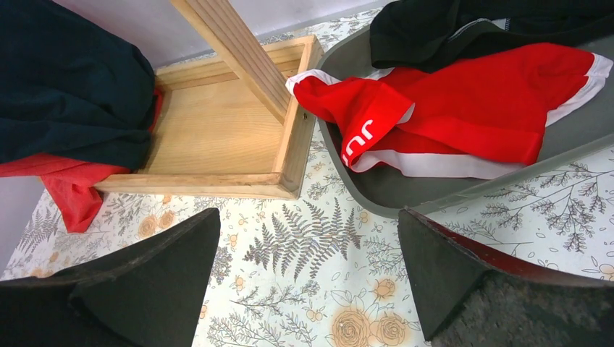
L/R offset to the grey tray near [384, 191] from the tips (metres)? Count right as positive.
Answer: 0.086
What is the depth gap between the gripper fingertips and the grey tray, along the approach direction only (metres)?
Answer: 0.136
